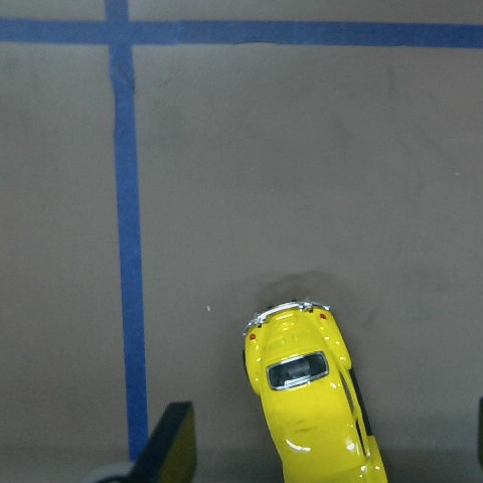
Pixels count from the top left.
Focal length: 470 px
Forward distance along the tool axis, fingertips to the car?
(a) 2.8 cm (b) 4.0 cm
b
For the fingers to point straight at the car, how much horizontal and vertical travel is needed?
1.3 cm left and 0.3 cm up
